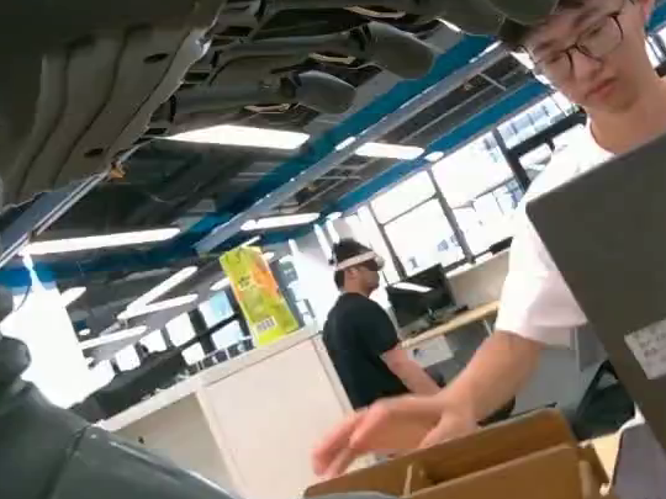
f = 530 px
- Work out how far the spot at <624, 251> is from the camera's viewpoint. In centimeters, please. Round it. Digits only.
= 28
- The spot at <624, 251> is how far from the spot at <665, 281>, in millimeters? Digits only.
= 29
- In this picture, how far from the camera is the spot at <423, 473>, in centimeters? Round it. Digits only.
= 33
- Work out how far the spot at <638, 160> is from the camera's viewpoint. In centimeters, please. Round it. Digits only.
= 27
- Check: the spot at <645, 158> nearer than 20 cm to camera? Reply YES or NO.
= NO
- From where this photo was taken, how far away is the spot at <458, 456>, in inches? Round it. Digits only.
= 13
